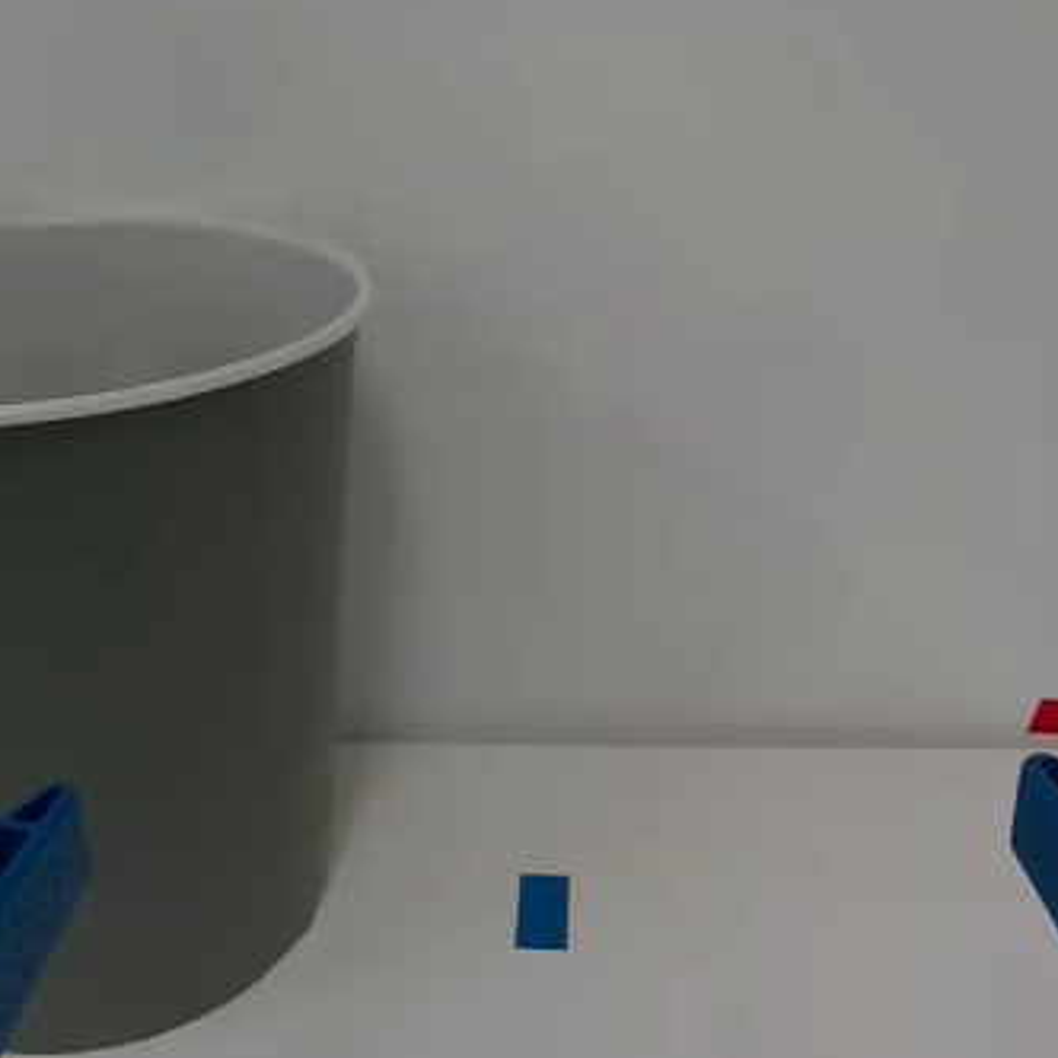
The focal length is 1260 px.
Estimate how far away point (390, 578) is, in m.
0.535
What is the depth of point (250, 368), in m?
0.324
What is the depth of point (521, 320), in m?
0.488
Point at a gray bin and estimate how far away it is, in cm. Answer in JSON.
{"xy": [119, 517], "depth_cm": 31.7}
